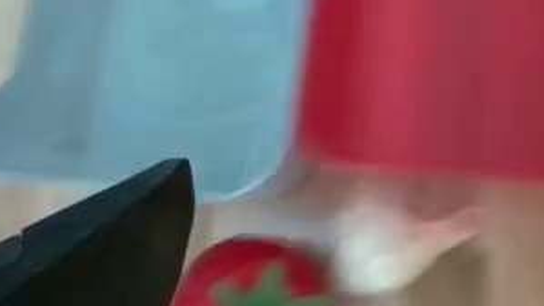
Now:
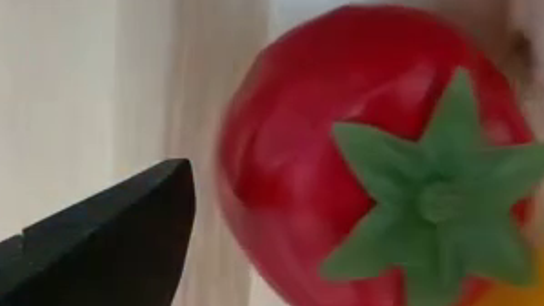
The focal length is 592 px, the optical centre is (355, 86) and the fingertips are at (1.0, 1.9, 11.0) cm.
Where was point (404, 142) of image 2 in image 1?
[242, 294]
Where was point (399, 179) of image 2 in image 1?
out of view
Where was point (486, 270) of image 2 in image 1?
out of view
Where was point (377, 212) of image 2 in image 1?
out of view
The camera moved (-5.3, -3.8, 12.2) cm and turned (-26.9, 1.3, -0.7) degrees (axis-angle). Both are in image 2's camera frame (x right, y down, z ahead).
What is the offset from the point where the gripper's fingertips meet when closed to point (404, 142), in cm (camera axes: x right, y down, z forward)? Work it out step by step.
In image 1: (242, 294)
Lens distortion: small
With the camera's turn undone = (242, 294) rotated by (26.9, -1.3, 0.7) degrees = (233, 6)
Parallax in x = 233 − 404 = -171 px
Pixels from centre = 233 − 355 = -122 px
Depth = (focal length × move right − pixels from centre × move ahead) ÷ parallax = (592 × (-5.3) − (-122) × 12.2) ÷ (-171) = (-3137.6 − (-1488.4)) ÷ (-171) = -1649.2 ÷ (-171) = 9.6 cm
Right of the camera = (x − centre x) × depth ÷ focal length = (404 − 355) × 9.6 ÷ 592 = 0.8 cm
Down from the camera = (y − centre y) × depth ÷ focal length = (142 − 86) × 9.6 ÷ 592 = 0.9 cm
Offset = (right, down, depth) − fingertips = (0.8, 0.9, 9.6) − (1.0, 1.9, 11.0) = (-0.2, -1.0, -1.4) cm
Between the fingers? maybe
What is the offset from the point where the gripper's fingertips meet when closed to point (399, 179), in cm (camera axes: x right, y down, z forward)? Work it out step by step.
In image 1: out of view, so can't triangulate
Estimated depth ≈ 10.1 cm
Right of the camera = (x − centre x) × depth ÷ focal length = (399 − 355) × 10.1 ÷ 592 = 0.8 cm
Down from the camera = (y − centre y) × depth ÷ focal length = (179 − 86) × 10.1 ÷ 592 = 1.6 cm
Offset = (right, down, depth) − fingertips = (0.8, 1.6, 10.1) − (1.0, 1.9, 11.0) = (-0.2, -0.3, -0.9) cm
Between the fingers? yes
